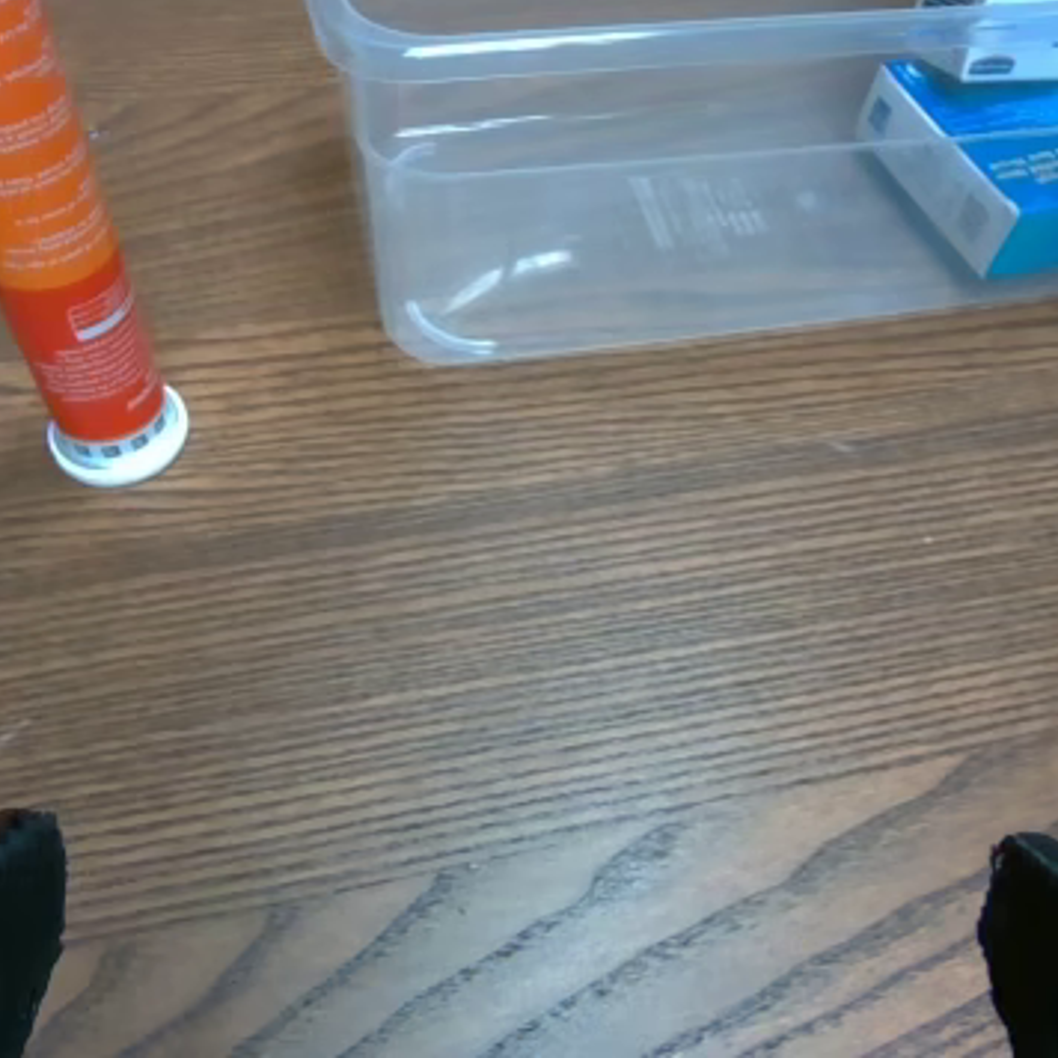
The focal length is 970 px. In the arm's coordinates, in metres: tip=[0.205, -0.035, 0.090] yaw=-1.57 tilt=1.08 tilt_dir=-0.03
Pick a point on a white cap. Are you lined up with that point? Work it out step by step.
White cap: pixel (123, 462)
Spot straight below the gripper: (478, 1026)
Offset right in the picture ≈ -0.092 m
Offset up in the picture ≈ 0.122 m
Picture right, in the arm's axes = (cos(yaw), sin(yaw)) = (cos(-1.57), sin(-1.57)) = (0.001, -1.000)
Picture up, in the arm's axes = (-sin(yaw), cos(yaw)) = (1.000, 0.001)
Move = offset right × picture right + offset up × picture up = -0.092 × (0.001, -1.000) + 0.122 × (1.000, 0.001) = (0.122, 0.092) m
Goal = tip + move = (0.205, -0.035) + (0.122, 0.092) = (0.327, 0.057) m
Distance to move = √(0.122² + 0.092²) = 0.153 m
Lined up (within 0.02 m)? 0.153 ≥ 0.02, so no
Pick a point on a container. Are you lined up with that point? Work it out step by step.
Container: pixel (631, 185)
Spot straight below the gripper: (478, 1026)
Offset right in the picture ≈ 0.028 m
Offset up in the picture ≈ 0.170 m
Picture right, in the arm's axes = (cos(yaw), sin(yaw)) = (cos(-1.57), sin(-1.57)) = (0.001, -1.000)
Picture up, in the arm's axes = (-sin(yaw), cos(yaw)) = (1.000, 0.001)
Move = offset right × picture right + offset up × picture up = 0.028 × (0.001, -1.000) + 0.170 × (1.000, 0.001) = (0.170, -0.028) m
Goal = tip + move = (0.205, -0.035) + (0.170, -0.028) = (0.375, -0.063) m
Distance to move = √(0.170² + (-0.028)²) = 0.172 m
Lined up (within 0.02 m)? 0.172 ≥ 0.02, so no
